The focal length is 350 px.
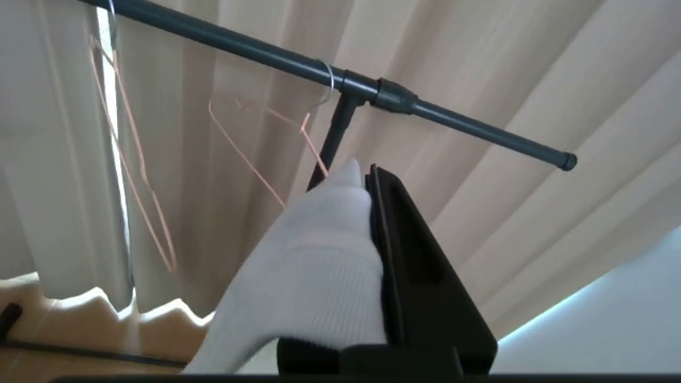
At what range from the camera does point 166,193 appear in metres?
0.85

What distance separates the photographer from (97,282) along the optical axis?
3.763ft

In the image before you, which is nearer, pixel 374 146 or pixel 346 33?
pixel 346 33

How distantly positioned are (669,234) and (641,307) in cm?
21.6

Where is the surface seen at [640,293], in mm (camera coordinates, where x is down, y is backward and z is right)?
(300, -942, 839)

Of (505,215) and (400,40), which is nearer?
(400,40)

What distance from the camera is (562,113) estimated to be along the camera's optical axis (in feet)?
2.18

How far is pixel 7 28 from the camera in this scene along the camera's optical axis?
56.9 cm

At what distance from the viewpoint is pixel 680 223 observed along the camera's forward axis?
0.89 m

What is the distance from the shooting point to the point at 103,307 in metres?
1.18

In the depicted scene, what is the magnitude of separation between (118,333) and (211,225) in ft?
1.99

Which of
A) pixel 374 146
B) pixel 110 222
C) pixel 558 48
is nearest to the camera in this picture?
pixel 558 48

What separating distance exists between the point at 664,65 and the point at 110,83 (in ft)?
3.31

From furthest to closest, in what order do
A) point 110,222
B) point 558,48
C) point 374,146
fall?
point 110,222, point 374,146, point 558,48

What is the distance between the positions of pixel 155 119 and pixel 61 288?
82.8 cm

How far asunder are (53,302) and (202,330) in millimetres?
503

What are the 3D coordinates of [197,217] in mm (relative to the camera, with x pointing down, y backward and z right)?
(82, -915, -387)

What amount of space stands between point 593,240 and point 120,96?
1.23m

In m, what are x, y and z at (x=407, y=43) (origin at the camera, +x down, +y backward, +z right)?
(-0.247, -0.584, 0.113)

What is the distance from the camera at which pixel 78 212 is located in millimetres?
907

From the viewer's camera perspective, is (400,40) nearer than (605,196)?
Yes

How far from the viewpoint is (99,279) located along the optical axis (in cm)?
113.3

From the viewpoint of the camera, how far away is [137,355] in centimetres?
111.1
